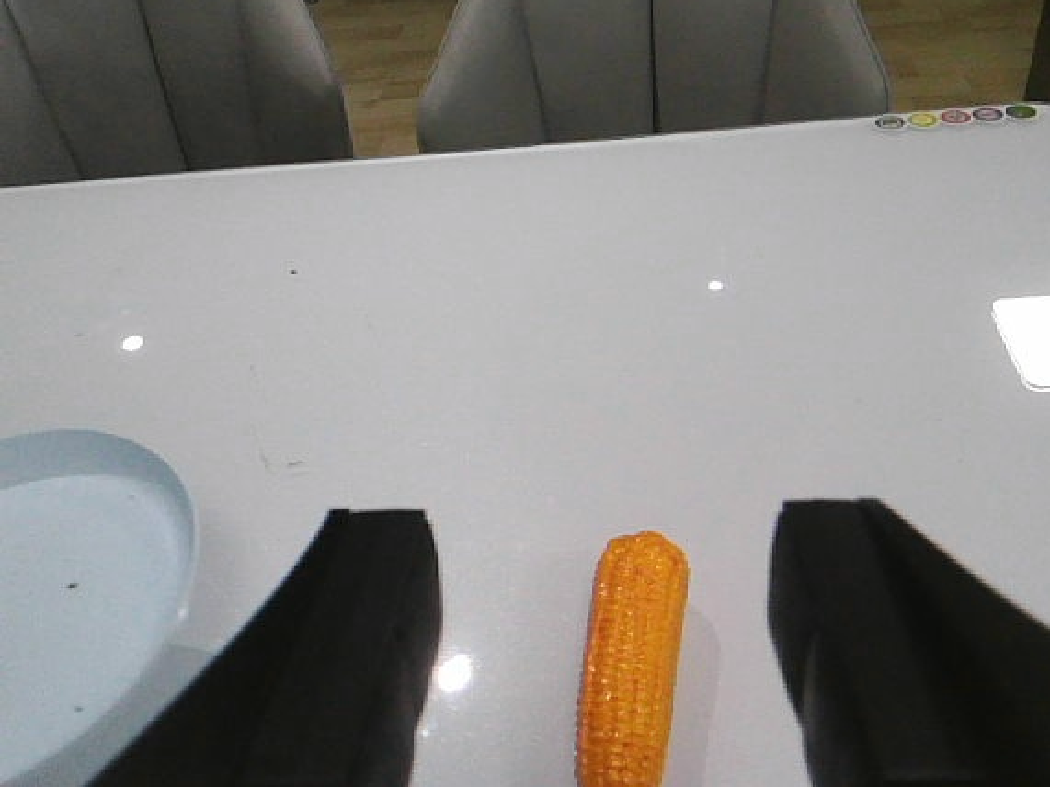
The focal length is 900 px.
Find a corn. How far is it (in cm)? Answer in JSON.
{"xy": [631, 659], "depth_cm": 39.8}
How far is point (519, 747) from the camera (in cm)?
41.6
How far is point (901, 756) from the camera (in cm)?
7.6
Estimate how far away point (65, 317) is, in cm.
71.9
